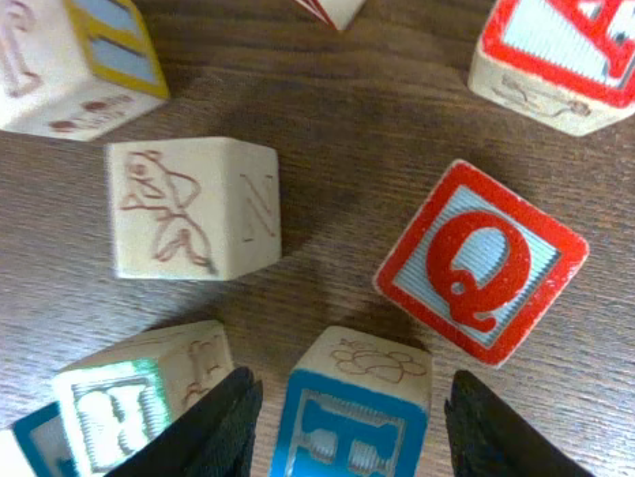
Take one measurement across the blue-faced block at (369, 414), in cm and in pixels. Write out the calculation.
True size ≈ 3.0 cm
Opposite edges: (285, 397), (427, 427)
Size in pixels = √((427 - 285)² + (427 - 397)²) = 145 px
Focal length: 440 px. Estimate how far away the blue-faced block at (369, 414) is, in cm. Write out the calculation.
Distance from the camera = focal length × true size / size in pixels = 440 × 3.0 / 145 = 9.1 cm
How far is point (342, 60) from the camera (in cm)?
11.7
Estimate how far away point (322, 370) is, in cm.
9.3
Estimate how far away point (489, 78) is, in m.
0.092
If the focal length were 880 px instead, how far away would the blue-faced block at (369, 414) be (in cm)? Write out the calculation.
Distance from the camera = focal length × true size / size in pixels = 880 × 3.0 / 145 = 18.2 cm
